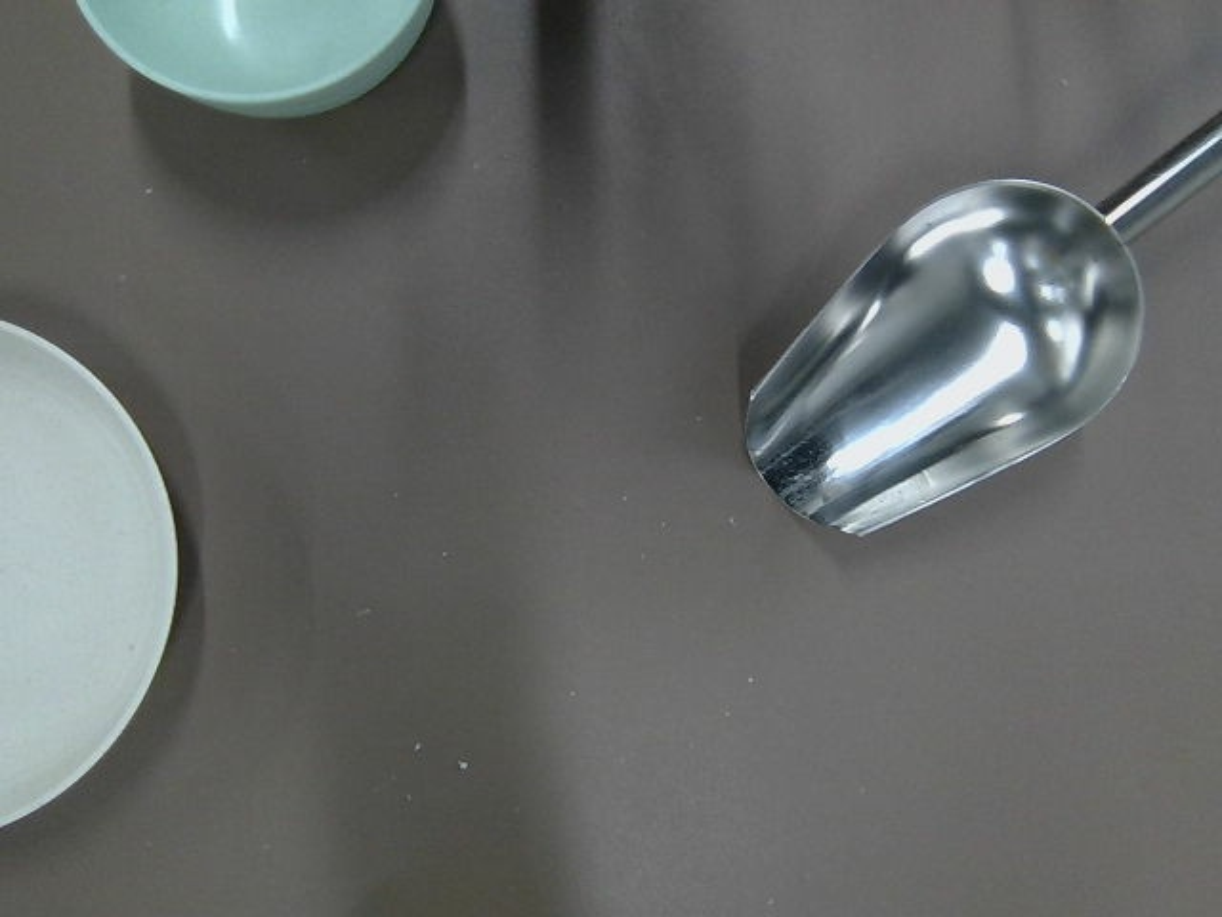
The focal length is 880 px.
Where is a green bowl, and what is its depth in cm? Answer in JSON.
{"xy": [258, 46], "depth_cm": 35.5}
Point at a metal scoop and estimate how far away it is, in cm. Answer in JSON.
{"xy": [946, 354], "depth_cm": 33.2}
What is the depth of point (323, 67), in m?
0.35
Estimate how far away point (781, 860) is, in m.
0.35
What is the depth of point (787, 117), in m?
0.36
